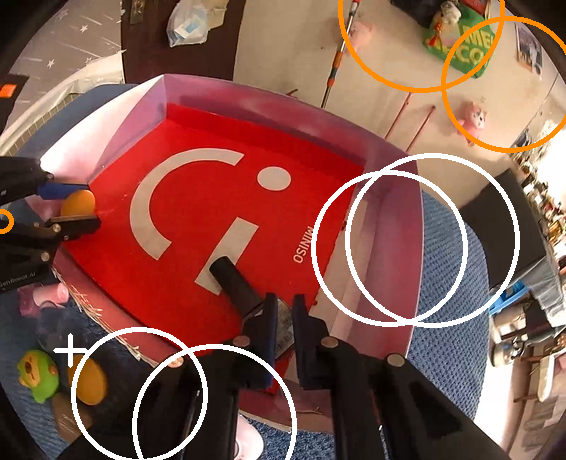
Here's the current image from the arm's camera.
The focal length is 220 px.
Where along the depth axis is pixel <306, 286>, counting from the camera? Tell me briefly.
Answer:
Pixel <306, 286> appears at a camera distance of 15.9 centimeters.
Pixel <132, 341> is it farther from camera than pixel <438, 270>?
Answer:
No
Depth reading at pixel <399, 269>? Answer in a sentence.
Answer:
In this image, the depth of pixel <399, 269> is roughly 12.7 centimeters.
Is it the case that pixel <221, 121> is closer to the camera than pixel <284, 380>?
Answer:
No
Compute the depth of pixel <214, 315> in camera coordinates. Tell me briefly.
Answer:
The image puts pixel <214, 315> at a depth of 13.8 centimeters.
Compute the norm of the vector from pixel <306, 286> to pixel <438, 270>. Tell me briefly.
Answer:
The Euclidean distance from pixel <306, 286> to pixel <438, 270> measures 16.4 centimeters.
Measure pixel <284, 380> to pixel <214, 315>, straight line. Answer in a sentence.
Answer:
The real-world distance between pixel <284, 380> and pixel <214, 315> is approximately 6.5 centimeters.
